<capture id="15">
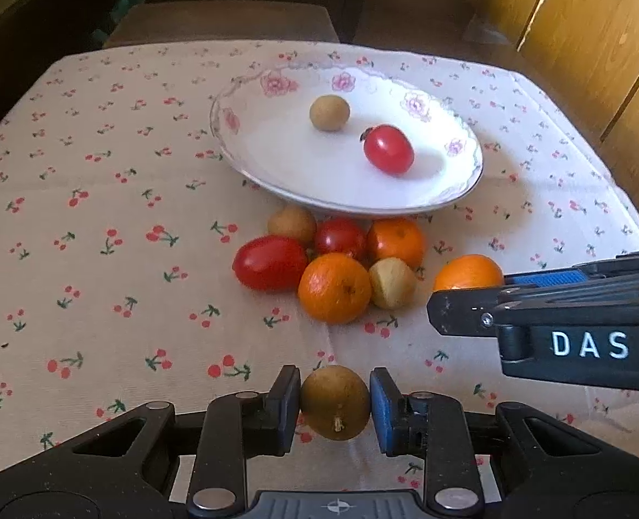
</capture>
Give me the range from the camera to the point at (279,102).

30.1 cm

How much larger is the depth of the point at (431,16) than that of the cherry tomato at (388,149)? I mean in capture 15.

99.6 cm

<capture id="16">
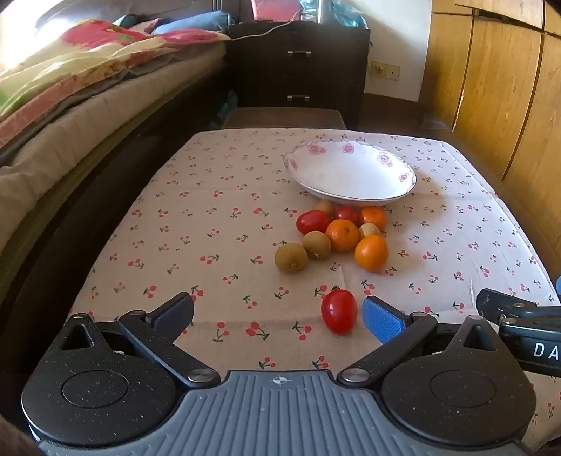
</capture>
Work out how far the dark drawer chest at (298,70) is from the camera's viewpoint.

89.6 cm

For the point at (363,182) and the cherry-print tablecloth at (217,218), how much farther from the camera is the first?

5.4 cm

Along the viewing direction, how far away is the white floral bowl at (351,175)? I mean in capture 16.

36.9 cm

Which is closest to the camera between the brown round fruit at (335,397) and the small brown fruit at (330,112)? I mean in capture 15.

the brown round fruit

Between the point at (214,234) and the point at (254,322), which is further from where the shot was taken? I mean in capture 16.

the point at (214,234)

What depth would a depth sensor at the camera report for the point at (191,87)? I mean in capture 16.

57.7 cm

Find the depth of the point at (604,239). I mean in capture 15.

28.3 cm

